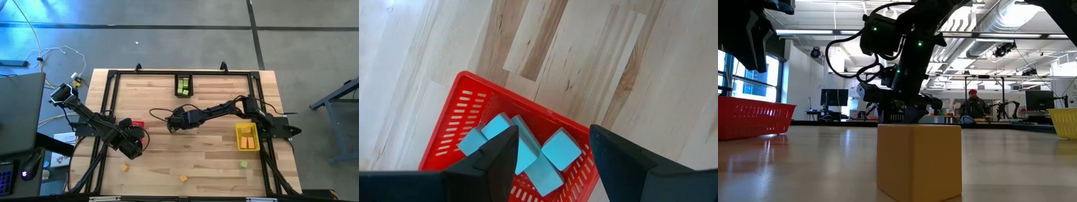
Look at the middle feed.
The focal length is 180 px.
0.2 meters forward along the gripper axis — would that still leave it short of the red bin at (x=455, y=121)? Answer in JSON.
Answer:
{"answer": false}
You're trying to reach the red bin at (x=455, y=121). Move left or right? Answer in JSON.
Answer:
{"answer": "left"}
